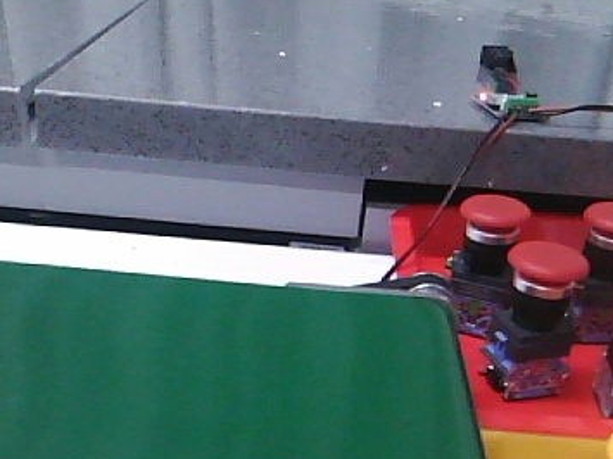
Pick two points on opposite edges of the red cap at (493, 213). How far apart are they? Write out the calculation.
Physical span ≈ 3.6 cm
Edges: (461, 213), (529, 213)
Span in pixels = 529 − 461 = 68 px
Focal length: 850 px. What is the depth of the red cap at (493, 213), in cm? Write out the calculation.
Depth = focal length × physical span ÷ span in pixels = 850 × 3.6 ÷ 68 = 45.0 cm
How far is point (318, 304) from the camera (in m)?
0.374
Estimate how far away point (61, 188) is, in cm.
59.5
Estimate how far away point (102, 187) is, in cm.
59.2
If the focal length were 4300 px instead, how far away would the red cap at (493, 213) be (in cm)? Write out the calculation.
Depth = focal length × physical span ÷ span in pixels = 4300 × 3.6 ÷ 68 = 227.6 cm
